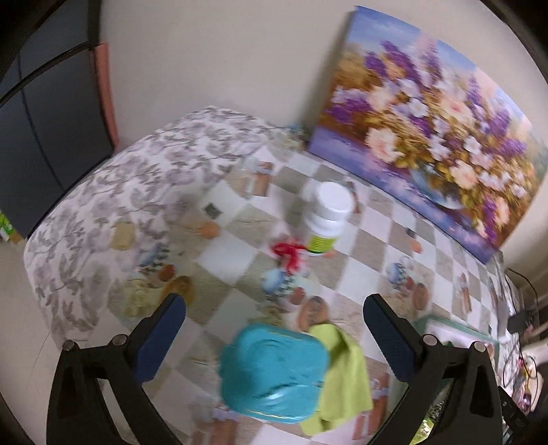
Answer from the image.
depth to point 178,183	35.8 cm.
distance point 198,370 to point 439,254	48.1 cm.
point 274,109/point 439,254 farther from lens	Point 274,109.
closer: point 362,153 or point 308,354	Point 308,354.
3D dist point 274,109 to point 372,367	62.1 cm.
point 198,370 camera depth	19.8 cm.
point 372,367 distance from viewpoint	22.0 cm.
